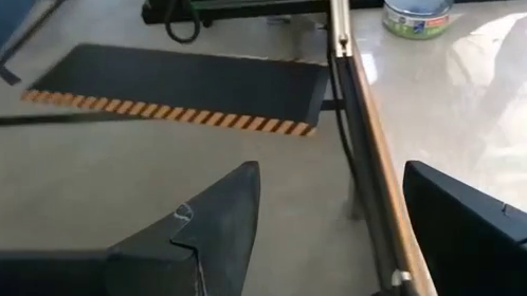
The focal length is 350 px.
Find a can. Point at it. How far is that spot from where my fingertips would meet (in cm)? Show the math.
Where the fingertips would meet: at (340, 181), depth ≈ 10.9 cm
Can: at (416, 16), depth ≈ 42.7 cm
Forward = object depth - fingertip depth = 42.7 - 10.9 = 31.8 cm
Right of the fingertips ≈ 12.6 cm
Down from the fingertips ≈ -15.1 cm
Straight-line distance = √(forward² + right² + down²) = √(31.8² + 12.6² + (-15.1)²) = 37.4 cm
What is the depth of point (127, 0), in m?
2.323
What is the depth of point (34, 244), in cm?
111.2
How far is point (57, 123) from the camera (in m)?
1.515
